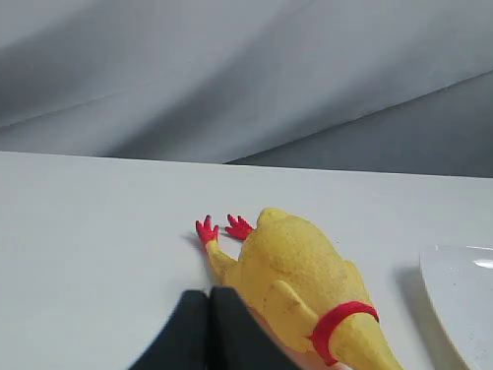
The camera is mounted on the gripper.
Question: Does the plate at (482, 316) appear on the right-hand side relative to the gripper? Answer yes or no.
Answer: Yes

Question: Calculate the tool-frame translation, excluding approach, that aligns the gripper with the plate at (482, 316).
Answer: Right 22.9 centimetres; down 15.1 centimetres

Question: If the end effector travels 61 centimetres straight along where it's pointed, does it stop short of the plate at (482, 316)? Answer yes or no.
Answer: No

